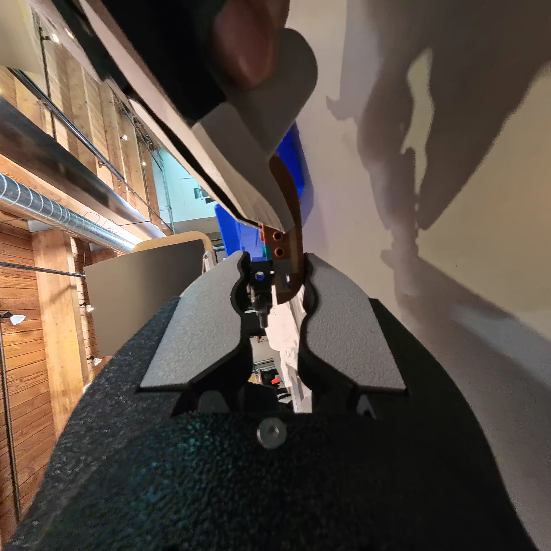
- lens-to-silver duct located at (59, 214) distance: 248.8 cm
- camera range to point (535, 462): 8.2 cm
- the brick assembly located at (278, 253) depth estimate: 11.7 cm
